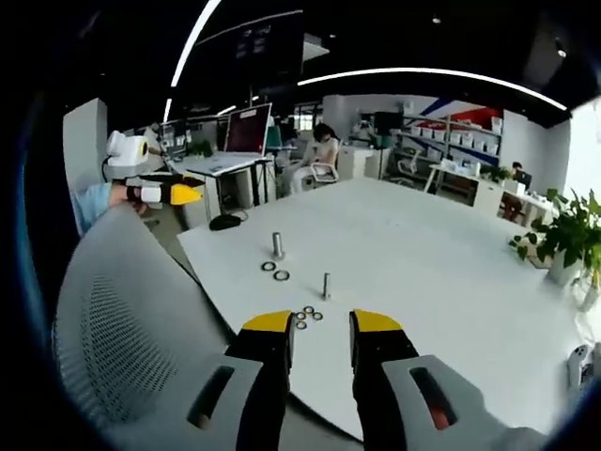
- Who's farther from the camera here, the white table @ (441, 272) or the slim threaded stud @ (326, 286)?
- The white table
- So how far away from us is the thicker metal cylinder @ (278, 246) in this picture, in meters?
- Approximately 0.449 m
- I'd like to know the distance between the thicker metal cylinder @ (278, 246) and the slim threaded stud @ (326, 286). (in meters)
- Approximately 0.163 m
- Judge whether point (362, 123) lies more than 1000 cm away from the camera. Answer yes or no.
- No
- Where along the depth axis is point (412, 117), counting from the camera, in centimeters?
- Approximately 476.6 cm
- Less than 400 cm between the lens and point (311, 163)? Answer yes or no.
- Yes
